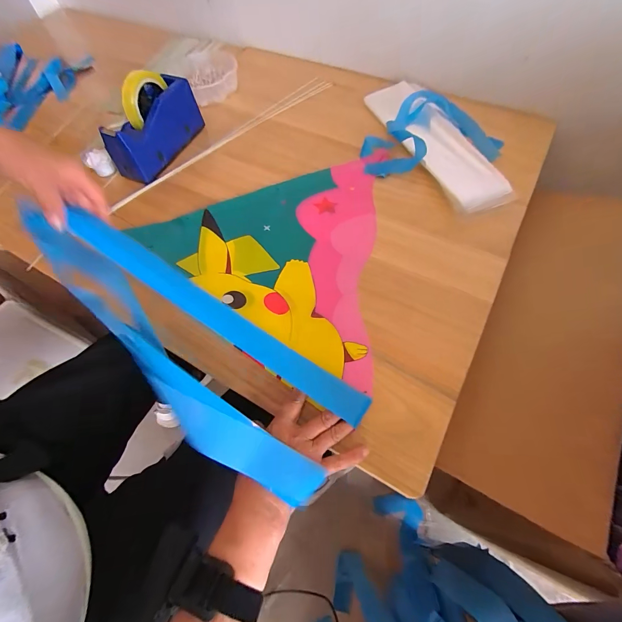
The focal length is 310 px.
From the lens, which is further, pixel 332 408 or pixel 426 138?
pixel 426 138

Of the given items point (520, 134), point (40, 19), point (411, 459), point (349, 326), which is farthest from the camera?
point (40, 19)

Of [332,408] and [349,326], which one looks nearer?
[332,408]

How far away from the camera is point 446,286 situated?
1.571ft

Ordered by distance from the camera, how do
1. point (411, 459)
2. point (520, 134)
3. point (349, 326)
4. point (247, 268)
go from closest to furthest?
1. point (411, 459)
2. point (349, 326)
3. point (247, 268)
4. point (520, 134)

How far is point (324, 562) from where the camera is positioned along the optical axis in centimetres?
72.7

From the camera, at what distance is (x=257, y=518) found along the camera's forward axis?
287mm

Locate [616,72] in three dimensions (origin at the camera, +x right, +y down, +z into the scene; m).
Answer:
(0.557, -0.435, 0.568)

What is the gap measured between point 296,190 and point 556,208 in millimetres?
529

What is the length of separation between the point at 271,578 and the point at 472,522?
0.469m

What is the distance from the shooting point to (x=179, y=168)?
0.624 meters

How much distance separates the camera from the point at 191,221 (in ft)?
1.799

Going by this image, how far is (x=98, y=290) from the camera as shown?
1.172 ft

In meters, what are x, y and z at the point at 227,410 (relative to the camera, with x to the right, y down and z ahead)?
(-0.086, 0.102, 0.320)

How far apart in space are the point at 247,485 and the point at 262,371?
0.142m

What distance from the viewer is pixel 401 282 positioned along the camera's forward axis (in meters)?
0.486

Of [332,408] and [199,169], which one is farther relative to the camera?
[199,169]

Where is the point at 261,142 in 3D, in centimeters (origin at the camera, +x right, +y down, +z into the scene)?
(-10.4, -35.5, 65.5)

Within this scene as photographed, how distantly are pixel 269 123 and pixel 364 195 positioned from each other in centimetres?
30.7

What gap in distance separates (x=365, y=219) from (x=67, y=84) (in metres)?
0.932

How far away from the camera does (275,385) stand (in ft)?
1.327

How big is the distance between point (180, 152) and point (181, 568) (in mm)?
681

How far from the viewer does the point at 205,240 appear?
524 millimetres
